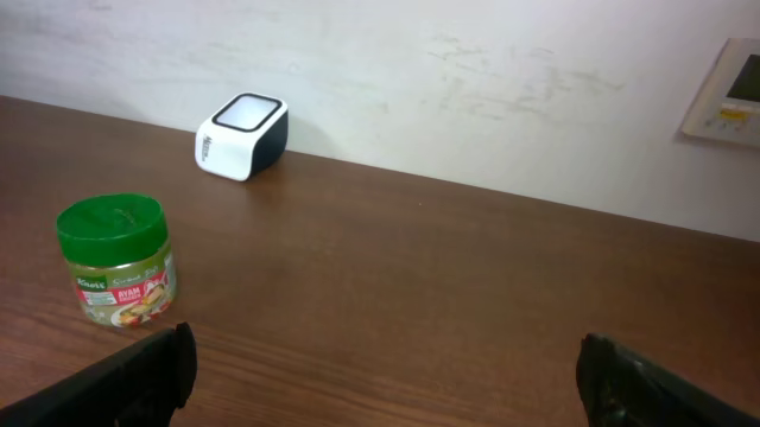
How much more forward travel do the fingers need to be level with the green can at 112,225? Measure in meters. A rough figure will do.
0.17
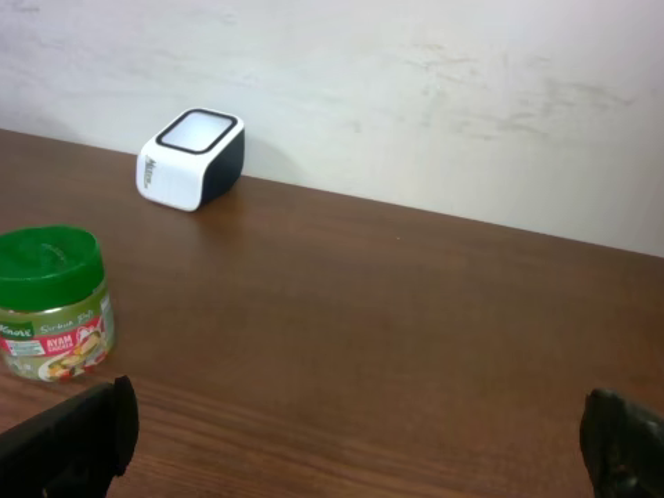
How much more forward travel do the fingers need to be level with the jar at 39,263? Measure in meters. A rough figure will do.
0.17
